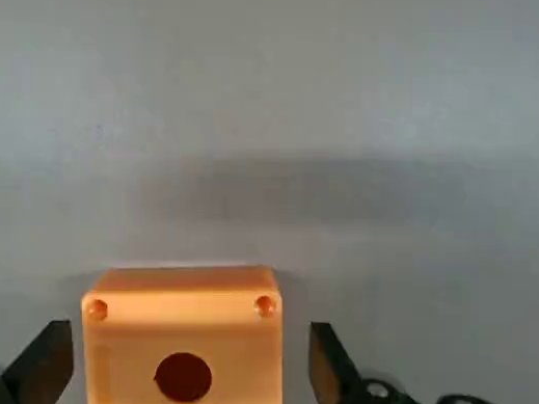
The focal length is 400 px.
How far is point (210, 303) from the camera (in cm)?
15.4
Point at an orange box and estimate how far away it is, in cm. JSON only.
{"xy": [182, 353], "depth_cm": 15.7}
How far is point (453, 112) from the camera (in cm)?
18.0
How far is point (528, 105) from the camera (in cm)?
18.0
